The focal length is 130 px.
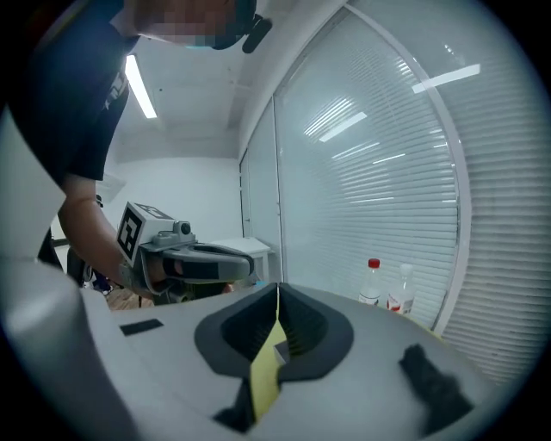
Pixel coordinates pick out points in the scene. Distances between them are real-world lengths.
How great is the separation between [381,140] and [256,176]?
1.61 m

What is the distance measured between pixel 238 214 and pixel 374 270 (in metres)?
3.02

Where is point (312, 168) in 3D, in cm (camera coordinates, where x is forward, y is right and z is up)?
(79.1, 22.6, 33.2)

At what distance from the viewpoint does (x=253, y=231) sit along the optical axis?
214.8cm

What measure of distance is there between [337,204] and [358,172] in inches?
7.53

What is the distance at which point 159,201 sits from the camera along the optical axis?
2.31m

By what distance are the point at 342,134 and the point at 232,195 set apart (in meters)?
2.82

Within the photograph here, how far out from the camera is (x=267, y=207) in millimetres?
1488

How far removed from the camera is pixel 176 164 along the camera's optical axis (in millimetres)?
2424

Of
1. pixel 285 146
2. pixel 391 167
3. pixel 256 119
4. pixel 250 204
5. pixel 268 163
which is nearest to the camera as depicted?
pixel 391 167

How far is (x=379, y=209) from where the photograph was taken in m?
0.45

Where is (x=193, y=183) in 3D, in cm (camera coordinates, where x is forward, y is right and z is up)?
(261.5, -191.3, 84.0)

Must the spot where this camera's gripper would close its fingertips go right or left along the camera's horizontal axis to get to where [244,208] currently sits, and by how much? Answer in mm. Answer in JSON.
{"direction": "left", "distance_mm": 690}

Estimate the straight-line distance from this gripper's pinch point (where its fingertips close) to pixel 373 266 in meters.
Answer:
0.36

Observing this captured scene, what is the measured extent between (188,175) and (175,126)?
1404 millimetres

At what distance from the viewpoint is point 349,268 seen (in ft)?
1.94

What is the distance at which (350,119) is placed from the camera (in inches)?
19.29

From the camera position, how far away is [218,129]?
9.061 feet

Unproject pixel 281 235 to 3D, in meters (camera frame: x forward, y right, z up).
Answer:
(1.202, 0.045, -0.147)

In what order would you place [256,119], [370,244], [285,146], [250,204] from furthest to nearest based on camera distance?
[250,204] > [256,119] > [285,146] > [370,244]

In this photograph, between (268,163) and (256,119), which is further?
(256,119)

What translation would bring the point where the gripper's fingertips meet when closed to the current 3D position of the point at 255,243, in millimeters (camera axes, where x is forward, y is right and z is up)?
(1471, -262, -238)

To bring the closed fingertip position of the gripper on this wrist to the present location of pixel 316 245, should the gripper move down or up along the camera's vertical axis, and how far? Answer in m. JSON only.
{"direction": "down", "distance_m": 0.110}

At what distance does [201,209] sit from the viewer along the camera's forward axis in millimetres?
2711

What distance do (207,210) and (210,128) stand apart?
2088 millimetres

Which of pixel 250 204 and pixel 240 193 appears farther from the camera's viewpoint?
pixel 240 193

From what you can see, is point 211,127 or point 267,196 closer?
point 267,196
